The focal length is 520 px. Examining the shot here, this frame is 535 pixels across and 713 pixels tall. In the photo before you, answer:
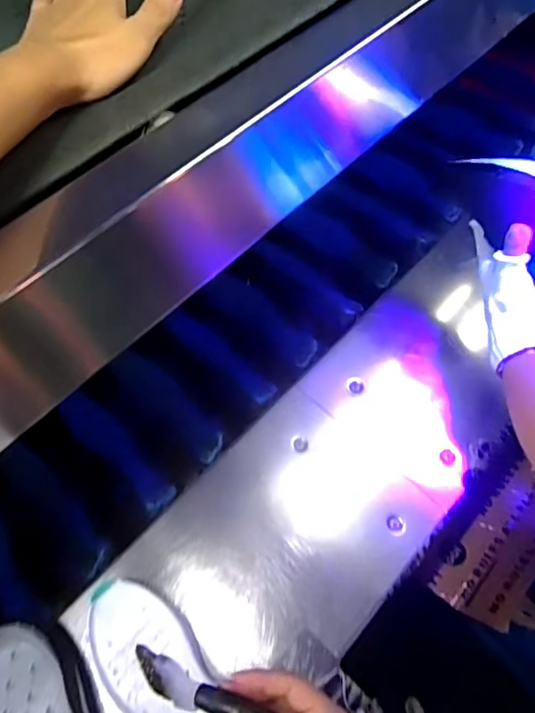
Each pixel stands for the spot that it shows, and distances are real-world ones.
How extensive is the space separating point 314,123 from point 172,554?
0.499 m

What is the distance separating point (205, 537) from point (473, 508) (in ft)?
1.120

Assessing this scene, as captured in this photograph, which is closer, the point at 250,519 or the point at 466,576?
the point at 250,519

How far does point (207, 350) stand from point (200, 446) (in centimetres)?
12.7

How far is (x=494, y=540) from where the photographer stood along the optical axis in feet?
2.119

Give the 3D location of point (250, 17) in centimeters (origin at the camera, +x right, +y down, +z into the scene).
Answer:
(-1.2, -23.4, 35.0)

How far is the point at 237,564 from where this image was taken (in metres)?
0.543

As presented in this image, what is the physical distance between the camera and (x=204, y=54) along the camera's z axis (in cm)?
33.1

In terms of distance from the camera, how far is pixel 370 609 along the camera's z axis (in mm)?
522

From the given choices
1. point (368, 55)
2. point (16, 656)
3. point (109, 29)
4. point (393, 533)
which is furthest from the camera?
point (368, 55)

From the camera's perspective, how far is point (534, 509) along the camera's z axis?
0.645 metres

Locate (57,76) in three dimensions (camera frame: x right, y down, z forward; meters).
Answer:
(-0.112, -0.150, 0.274)

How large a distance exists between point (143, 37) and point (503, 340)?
41.5cm

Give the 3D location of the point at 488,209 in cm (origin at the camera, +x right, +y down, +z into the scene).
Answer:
(22.9, -15.2, 53.1)

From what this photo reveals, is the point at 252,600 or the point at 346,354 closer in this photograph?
the point at 252,600

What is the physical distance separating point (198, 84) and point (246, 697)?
39.1 cm

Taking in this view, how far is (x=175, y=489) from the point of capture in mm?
625

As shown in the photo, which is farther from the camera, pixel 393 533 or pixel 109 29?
pixel 393 533

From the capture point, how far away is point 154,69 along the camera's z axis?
1.059ft

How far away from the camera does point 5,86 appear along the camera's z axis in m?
0.246

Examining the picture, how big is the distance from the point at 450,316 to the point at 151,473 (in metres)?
0.685

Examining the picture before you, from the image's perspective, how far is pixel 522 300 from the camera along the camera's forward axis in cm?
50.9

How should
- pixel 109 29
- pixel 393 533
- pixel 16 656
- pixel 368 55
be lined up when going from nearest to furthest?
pixel 109 29 → pixel 16 656 → pixel 393 533 → pixel 368 55
